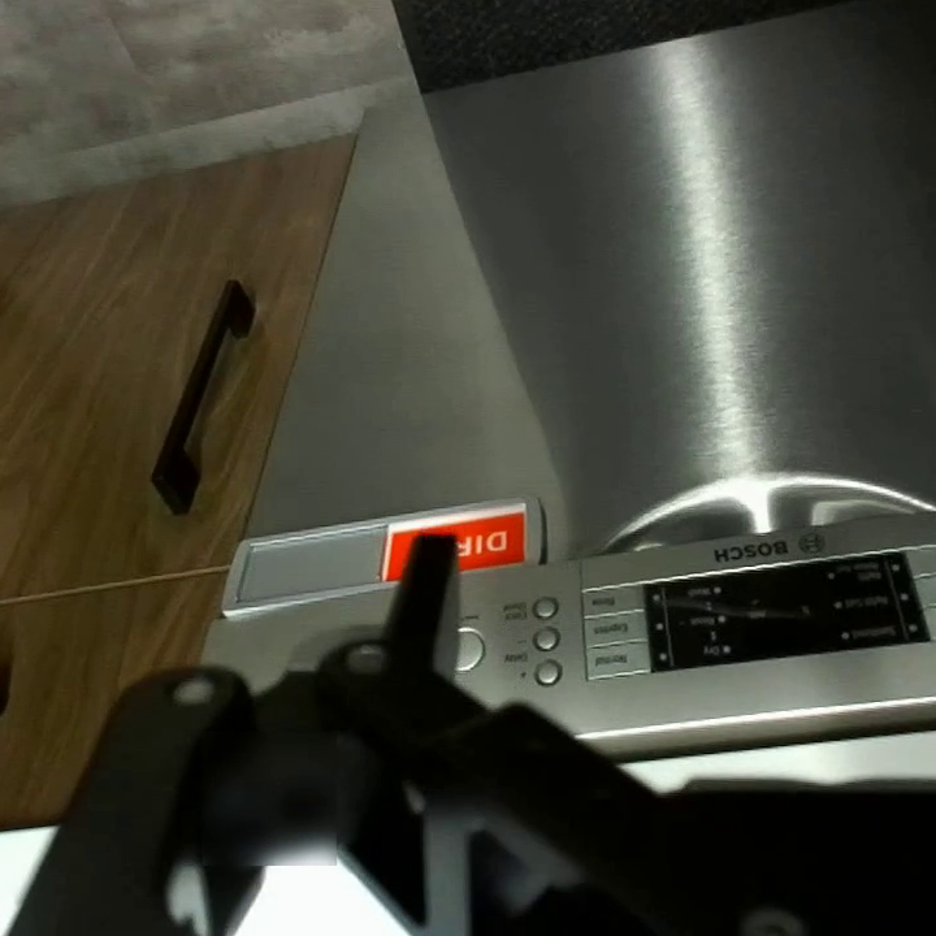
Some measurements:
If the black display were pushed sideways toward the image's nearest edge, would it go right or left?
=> Right
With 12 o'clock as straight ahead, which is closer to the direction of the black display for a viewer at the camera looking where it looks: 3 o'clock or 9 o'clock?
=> 3 o'clock
